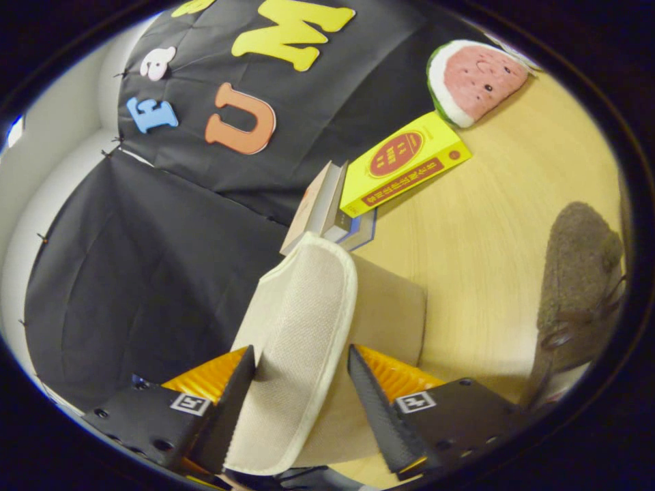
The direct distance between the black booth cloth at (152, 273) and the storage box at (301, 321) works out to 100.4 centimeters.
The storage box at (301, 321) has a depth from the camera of 13.0 centimeters.
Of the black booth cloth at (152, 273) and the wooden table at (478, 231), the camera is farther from the black booth cloth.
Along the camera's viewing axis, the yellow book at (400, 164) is 34.3 centimeters out.
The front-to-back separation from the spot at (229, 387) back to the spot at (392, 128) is 50.1 centimeters.
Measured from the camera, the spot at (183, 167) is 88.9 centimeters away.
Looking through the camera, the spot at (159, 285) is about 76.3 centimeters away.
